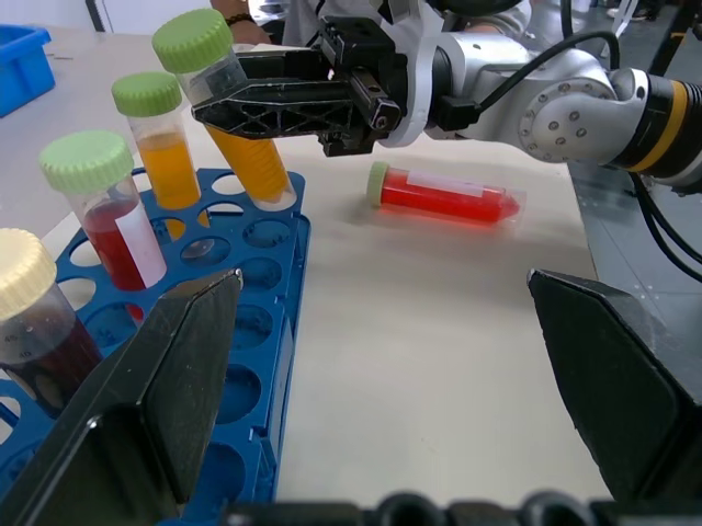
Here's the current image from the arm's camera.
**Would the bright red tube go between two walls 1.2 cm apart? (Y/N)**
N

**What would a ruler say the bright red tube is, lengthwise?**
11 cm

